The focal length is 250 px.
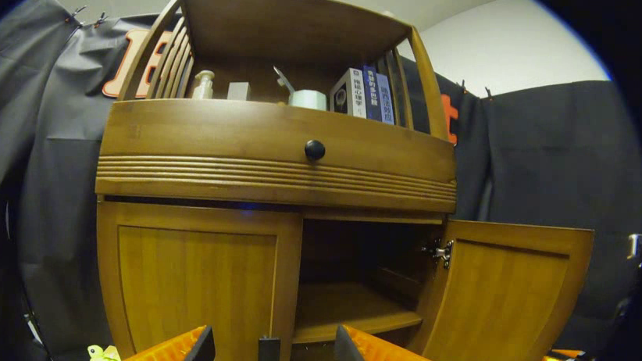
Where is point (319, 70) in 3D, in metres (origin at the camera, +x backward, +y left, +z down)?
(-0.747, -0.009, -0.406)

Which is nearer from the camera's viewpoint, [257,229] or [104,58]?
[257,229]

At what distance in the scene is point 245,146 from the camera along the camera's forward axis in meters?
0.283

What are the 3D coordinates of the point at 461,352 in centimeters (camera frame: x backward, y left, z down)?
(-24.9, -23.7, 27.5)

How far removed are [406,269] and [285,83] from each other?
530 mm

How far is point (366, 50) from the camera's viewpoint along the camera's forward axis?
62.8 cm

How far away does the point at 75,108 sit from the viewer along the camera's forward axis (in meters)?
0.419

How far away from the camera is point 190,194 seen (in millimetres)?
253

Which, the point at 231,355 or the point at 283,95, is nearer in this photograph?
the point at 231,355

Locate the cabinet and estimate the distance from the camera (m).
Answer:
(277, 158), 0.294 m

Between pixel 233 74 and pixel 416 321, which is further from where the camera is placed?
pixel 233 74

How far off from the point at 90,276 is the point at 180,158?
558mm

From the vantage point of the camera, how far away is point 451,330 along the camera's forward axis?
28.8cm

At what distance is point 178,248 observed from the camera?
249 millimetres

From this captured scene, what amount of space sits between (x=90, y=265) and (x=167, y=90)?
55.7cm

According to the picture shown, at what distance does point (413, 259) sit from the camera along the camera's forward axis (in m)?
0.432

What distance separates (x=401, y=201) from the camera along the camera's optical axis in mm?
346

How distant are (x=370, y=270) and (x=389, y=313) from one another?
180mm
